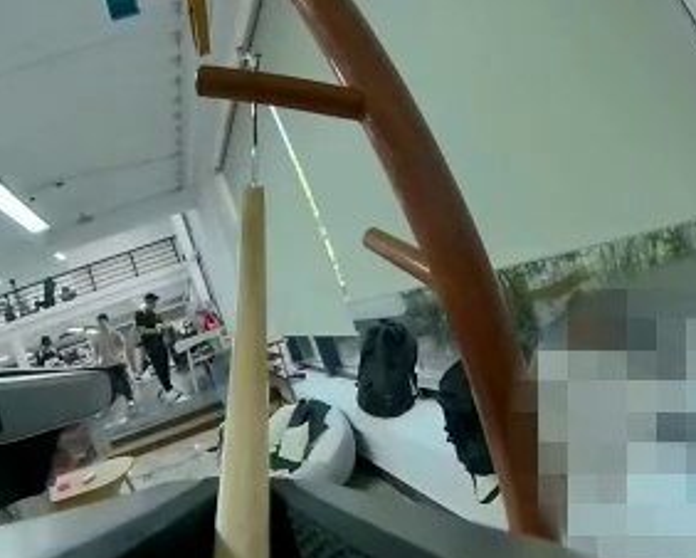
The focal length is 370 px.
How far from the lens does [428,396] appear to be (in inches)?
70.92

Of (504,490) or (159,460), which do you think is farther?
(159,460)

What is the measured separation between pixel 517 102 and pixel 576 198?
270 mm

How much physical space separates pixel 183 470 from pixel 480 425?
263.4 cm

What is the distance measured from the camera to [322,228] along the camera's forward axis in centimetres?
212.0

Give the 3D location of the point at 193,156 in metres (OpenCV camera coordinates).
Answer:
(-1.598, -1.347, 3.667)

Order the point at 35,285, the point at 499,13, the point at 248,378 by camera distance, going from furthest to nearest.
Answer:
the point at 35,285
the point at 499,13
the point at 248,378

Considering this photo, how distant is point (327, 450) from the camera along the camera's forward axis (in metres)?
1.742

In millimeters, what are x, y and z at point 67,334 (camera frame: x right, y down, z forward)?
(-4093, 811, 4440)

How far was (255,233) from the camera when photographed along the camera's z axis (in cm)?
14.7

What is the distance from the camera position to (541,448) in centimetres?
19.6

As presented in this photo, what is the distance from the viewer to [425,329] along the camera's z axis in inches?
73.55

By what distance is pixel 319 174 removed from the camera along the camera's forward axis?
6.326ft

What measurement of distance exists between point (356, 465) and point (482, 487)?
1.086 m

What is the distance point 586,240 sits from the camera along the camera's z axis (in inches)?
34.45

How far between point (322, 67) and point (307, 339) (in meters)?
2.371

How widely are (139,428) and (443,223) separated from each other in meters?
4.527

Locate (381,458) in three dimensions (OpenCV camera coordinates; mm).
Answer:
(199, 899, 1813)

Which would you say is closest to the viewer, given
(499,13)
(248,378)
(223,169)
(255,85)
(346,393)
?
(248,378)

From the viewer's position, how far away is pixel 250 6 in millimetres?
1744

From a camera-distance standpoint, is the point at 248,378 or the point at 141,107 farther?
the point at 141,107

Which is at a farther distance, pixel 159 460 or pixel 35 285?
pixel 35 285

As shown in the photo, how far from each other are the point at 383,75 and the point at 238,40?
2.329m
